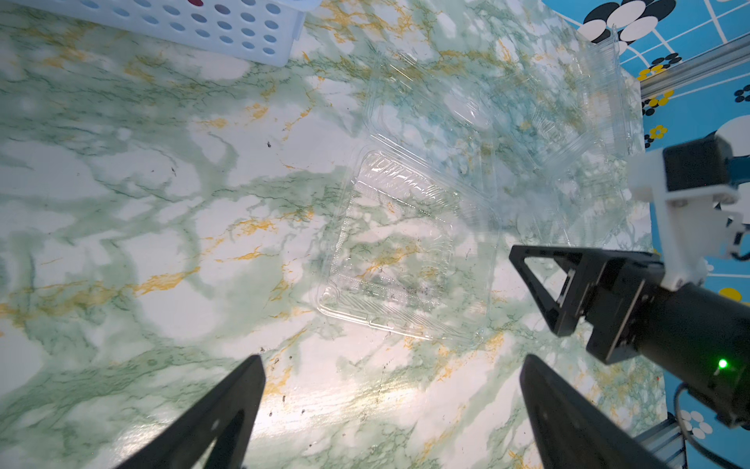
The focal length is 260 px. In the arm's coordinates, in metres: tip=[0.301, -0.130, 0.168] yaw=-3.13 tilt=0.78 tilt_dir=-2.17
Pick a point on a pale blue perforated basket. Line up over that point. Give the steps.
Pale blue perforated basket: at (251, 30)
Going straight down, the gripper lands at: (300, 307)
Offset right in the image: about -0.052 m
Offset up in the image: about 0.193 m
Image right, in the arm's axes = (cos(yaw), sin(yaw)) = (cos(-3.13), sin(-3.13)) = (-1.000, -0.012)
Image up, in the arm's axes = (-sin(yaw), cos(yaw)) = (0.012, -1.000)
Move = offset right * image right + offset up * image up = -0.052 * (-1.000, -0.012) + 0.193 * (0.012, -1.000) = (0.054, -0.192) m
Goal = tip + move = (0.301, -0.130) + (0.054, -0.192) = (0.355, -0.322) m
Distance to move = sqrt(0.054^2 + (-0.192)^2) = 0.199 m
Lined up to begin with (within 0.02 m)? 0.199 >= 0.02, so no
